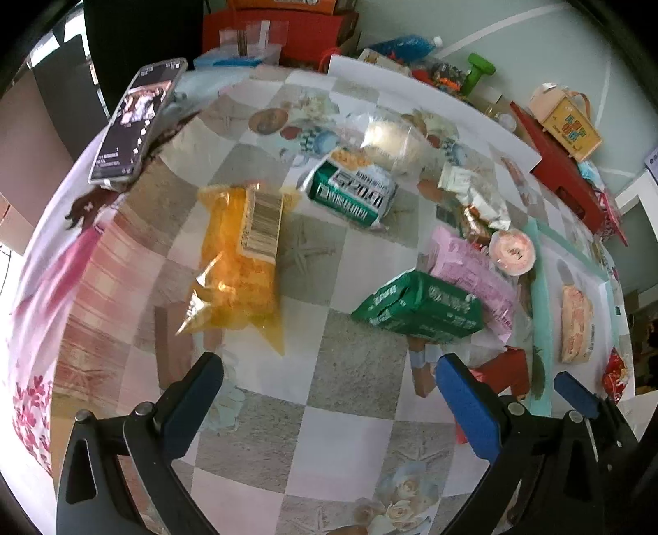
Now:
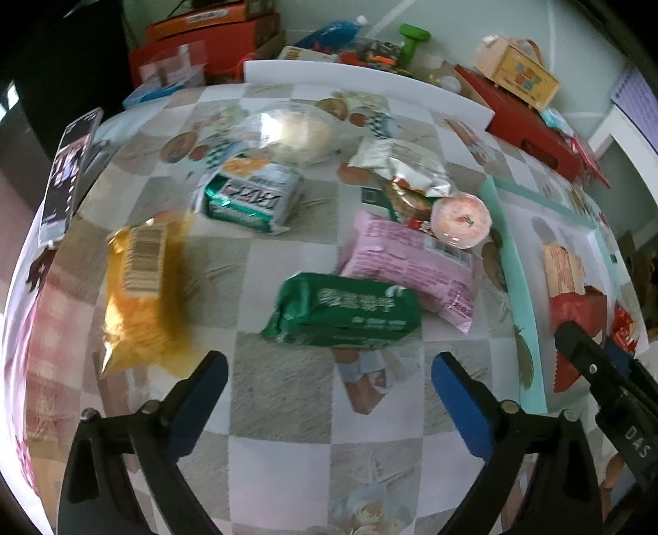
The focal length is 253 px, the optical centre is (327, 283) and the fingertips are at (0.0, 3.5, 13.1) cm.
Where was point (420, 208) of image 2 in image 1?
[483, 235]
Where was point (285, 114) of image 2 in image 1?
[388, 123]
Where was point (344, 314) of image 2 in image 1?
[441, 309]
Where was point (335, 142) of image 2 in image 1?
[423, 160]
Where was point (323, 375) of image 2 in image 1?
[397, 359]
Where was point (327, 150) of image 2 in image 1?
[416, 165]
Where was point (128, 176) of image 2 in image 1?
[213, 136]
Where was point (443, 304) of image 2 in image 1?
[494, 316]
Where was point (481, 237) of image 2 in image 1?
[526, 269]
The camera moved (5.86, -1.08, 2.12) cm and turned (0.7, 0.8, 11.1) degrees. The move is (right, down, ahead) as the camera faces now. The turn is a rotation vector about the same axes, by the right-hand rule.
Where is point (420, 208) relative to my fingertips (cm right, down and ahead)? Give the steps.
Same point in image 1: (483, 235)
Lens distortion: too large to triangulate
Depth by eye ≈ 18.5 cm
Right of the camera ≈ 7.4 cm
Down from the camera ≈ -5.9 cm
Offset = (right, down, depth) - fingertips = (7.4, -5.9, 18.5) - (0.0, 3.5, 13.1) = (7.4, -9.4, 5.4) cm
Between the fingers? no
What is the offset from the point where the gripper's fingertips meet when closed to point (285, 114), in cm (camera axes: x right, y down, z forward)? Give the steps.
Same point in image 1: (388, 123)
Lens distortion: too large to triangulate
Depth by eye ≈ 16.9 cm
Right of the camera ≈ -3.4 cm
Down from the camera ≈ -13.6 cm
Offset = (right, down, depth) - fingertips = (-3.4, -13.6, 16.9) - (0.0, 3.5, 13.1) = (-3.4, -17.1, 3.8) cm
Between the fingers? no
